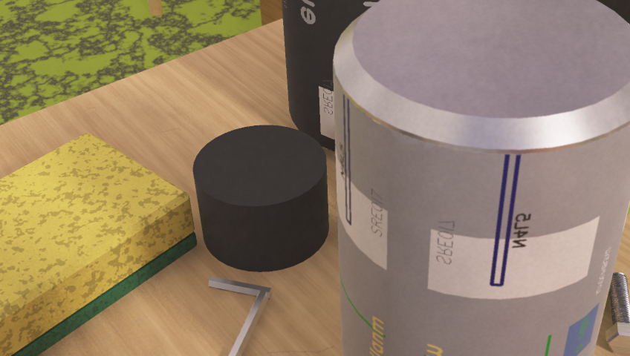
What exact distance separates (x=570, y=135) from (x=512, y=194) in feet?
0.050

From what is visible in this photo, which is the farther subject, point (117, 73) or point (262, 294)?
point (117, 73)

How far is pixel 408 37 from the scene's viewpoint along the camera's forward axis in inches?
7.15

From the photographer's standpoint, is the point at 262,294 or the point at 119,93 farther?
the point at 119,93

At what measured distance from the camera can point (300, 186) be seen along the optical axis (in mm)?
291

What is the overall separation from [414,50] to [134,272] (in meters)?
0.155

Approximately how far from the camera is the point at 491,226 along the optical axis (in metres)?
0.168

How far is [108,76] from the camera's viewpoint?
173.1cm

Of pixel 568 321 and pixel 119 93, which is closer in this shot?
pixel 568 321

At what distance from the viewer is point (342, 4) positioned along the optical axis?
11.94 inches

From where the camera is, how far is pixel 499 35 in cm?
18.1

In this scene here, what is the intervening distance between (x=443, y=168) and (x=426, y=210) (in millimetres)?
11

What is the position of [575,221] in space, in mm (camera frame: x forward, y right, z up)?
(171, 51, -8)

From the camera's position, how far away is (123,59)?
1781 millimetres

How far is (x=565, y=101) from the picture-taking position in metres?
0.161

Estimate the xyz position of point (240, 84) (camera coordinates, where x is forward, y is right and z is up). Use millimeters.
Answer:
(399, -34, 43)

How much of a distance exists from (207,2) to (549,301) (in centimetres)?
185.4
